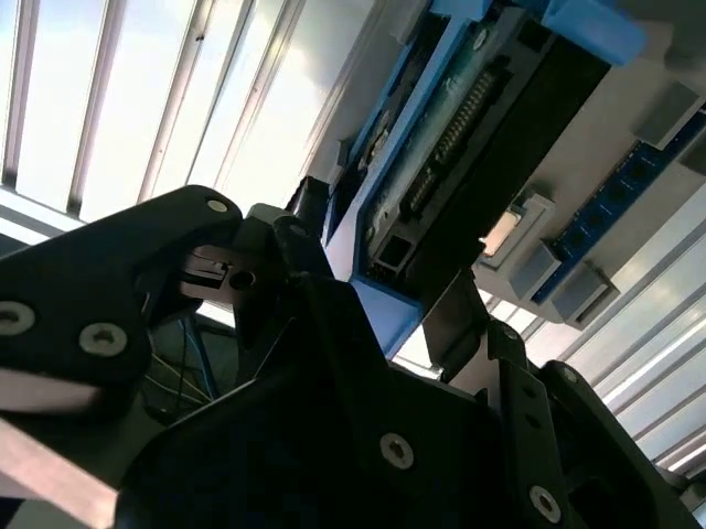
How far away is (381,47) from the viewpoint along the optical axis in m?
0.224

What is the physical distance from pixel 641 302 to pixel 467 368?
25.5 centimetres

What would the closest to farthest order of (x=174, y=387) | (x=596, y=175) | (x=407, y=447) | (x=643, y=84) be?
(x=407, y=447), (x=643, y=84), (x=596, y=175), (x=174, y=387)

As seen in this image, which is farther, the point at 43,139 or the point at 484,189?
the point at 43,139

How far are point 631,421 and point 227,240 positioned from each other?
15.87 inches

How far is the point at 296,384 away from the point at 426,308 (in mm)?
50

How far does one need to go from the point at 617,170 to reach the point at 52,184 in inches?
13.39

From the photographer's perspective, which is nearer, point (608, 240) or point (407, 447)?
point (407, 447)

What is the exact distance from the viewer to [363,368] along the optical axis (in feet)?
0.259

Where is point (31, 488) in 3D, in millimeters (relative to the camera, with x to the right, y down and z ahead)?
(-45, 32, 60)

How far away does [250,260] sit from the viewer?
0.103m

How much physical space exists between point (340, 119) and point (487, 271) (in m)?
0.132

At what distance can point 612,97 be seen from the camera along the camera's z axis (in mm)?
229

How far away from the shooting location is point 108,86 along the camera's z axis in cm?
24.0

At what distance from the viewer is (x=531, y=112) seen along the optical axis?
0.092 m

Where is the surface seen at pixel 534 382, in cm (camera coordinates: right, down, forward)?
(4.2, 2.8, 10.1)

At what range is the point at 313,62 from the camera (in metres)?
0.231

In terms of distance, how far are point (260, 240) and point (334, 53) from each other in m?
0.157

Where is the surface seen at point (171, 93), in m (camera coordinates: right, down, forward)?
(-0.100, -0.094, 0.241)

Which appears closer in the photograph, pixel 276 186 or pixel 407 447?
pixel 407 447

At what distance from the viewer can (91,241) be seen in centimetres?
7.9

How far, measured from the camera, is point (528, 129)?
9.4cm

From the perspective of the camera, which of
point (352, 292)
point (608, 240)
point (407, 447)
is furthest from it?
point (608, 240)
